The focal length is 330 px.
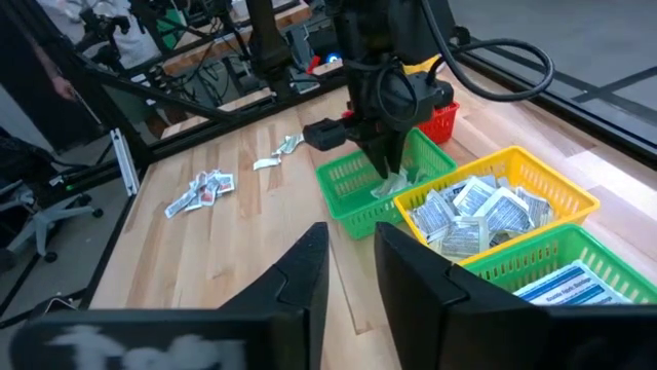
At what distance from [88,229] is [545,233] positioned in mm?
2946

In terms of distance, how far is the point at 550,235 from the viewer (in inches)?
11.01

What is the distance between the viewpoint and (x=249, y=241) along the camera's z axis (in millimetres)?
476

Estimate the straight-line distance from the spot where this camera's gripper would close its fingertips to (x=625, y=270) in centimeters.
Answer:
25.2

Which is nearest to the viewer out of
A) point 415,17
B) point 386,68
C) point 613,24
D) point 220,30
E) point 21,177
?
point 415,17

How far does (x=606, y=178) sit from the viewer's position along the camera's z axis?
14.45 inches

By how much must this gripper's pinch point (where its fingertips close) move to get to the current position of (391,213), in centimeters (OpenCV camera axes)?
(6.4, 1.6, 27.7)

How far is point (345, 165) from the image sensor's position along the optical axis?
0.461 meters

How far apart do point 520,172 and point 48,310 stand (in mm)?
596

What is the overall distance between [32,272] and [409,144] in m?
2.864

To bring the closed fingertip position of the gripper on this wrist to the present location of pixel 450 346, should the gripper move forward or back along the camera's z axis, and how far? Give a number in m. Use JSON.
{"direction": "back", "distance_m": 0.046}

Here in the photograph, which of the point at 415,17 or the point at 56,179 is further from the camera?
the point at 56,179

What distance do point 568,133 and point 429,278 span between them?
1.569ft

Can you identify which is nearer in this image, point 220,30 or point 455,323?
point 455,323

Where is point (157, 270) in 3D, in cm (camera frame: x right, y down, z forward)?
(-25.1, 12.9, 48.9)

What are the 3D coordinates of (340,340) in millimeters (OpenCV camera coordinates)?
(13, 154, 325)

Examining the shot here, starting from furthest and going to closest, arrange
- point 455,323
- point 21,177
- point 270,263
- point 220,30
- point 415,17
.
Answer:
point 220,30 → point 21,177 → point 270,263 → point 415,17 → point 455,323

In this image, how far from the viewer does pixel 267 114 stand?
2.540ft

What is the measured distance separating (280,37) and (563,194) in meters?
0.555

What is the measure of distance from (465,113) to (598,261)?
33.3 cm

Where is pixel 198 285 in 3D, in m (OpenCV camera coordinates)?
(-0.171, 0.135, 0.441)

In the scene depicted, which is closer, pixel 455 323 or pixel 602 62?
pixel 455 323

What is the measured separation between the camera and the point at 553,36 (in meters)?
2.409

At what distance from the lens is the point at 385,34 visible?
0.289 m

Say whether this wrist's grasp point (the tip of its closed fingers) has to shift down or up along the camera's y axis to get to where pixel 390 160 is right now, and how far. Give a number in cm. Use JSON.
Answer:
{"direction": "up", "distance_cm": 4.7}

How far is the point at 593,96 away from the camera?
1.779 m

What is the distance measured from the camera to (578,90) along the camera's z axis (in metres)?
1.857
